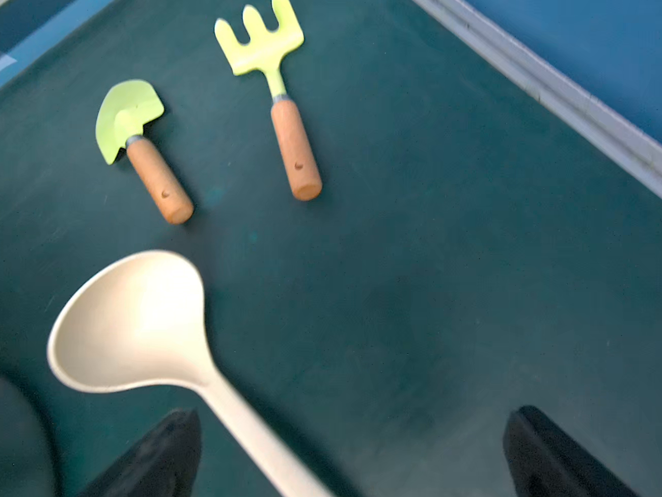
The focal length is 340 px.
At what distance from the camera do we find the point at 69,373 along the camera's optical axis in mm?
213

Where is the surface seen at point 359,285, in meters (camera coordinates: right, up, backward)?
(0.021, -0.024, -0.244)

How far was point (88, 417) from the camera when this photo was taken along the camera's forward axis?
0.268 meters

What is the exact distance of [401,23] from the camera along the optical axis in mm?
302

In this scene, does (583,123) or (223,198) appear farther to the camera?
(223,198)

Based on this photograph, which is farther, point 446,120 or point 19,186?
point 19,186

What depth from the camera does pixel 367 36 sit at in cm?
30.7

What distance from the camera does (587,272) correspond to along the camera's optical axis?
0.210 m

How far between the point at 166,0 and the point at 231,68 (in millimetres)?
155

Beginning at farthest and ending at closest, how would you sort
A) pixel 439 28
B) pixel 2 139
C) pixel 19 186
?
1. pixel 2 139
2. pixel 19 186
3. pixel 439 28

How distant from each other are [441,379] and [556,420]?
0.214ft

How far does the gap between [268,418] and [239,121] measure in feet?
0.770

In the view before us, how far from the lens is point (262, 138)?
0.998 ft

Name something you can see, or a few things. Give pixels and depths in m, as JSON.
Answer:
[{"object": "green rake", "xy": [275, 66], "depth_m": 0.315}, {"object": "small green trowel", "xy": [132, 124], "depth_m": 0.331}, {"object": "handle", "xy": [259, 442], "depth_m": 0.215}]

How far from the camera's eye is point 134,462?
0.075 metres

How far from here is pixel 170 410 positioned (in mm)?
254

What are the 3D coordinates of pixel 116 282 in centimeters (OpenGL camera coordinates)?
(-14.7, -2.1, -24.3)

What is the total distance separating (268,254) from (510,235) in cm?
17.6
